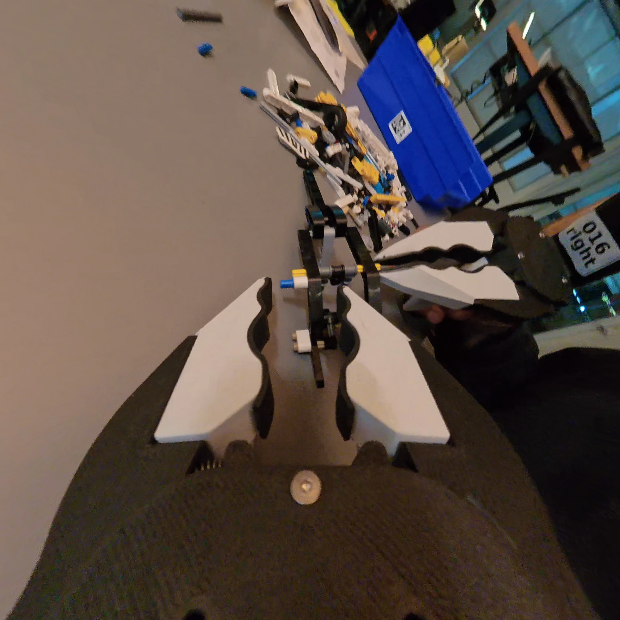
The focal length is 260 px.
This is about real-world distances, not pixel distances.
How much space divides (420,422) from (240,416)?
46 millimetres

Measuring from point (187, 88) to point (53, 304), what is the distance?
0.18m

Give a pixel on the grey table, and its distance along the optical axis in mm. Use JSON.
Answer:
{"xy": [118, 201], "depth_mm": 127}

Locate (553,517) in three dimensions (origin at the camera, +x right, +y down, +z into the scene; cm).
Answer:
(17.2, 14.7, 18.4)

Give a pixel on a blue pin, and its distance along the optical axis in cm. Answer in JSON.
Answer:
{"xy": [286, 284], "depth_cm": 15.5}

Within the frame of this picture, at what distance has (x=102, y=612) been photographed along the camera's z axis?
0.121ft

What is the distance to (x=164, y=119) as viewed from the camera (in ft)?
0.54

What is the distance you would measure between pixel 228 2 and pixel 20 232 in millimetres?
346

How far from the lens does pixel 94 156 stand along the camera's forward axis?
0.13 m

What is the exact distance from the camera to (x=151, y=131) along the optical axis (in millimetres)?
155

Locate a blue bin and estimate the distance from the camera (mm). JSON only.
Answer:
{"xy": [418, 118], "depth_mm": 441}

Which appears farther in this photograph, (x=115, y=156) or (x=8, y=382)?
(x=115, y=156)

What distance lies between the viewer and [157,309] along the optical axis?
0.399ft

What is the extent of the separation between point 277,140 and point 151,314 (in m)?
0.21

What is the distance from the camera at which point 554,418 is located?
23.2 centimetres

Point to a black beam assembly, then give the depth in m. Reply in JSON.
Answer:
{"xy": [315, 301], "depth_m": 0.154}

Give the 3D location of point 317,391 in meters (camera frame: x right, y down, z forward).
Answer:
(0.005, 0.053, 0.168)

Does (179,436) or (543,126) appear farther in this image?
(543,126)

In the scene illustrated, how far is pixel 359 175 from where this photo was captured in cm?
30.2

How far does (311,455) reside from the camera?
5.83 inches
